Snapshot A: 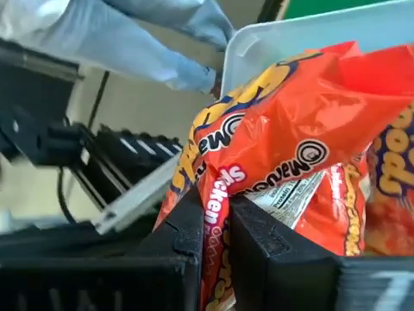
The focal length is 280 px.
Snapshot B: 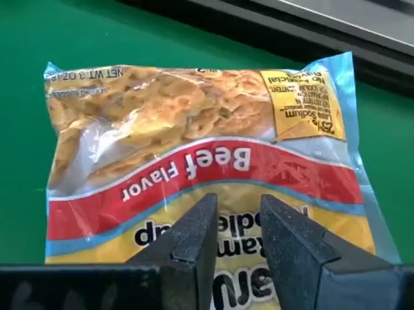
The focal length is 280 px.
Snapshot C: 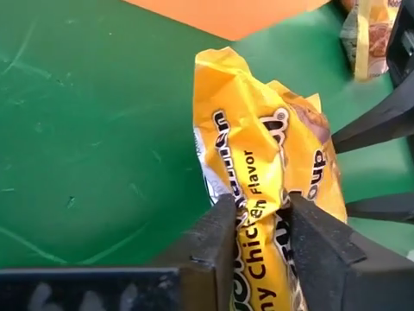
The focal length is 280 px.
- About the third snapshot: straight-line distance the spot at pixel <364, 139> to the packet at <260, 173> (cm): 10.5
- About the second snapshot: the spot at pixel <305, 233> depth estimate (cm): 7.1
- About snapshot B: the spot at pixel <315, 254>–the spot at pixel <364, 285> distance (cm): 1.7
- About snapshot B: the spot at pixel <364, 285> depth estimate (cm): 4.4
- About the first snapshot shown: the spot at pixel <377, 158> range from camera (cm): 15.9
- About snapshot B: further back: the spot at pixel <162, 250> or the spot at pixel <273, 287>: spot at pixel <273, 287>
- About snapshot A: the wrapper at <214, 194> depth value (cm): 8.7
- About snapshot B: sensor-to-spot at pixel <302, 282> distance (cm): 6.7
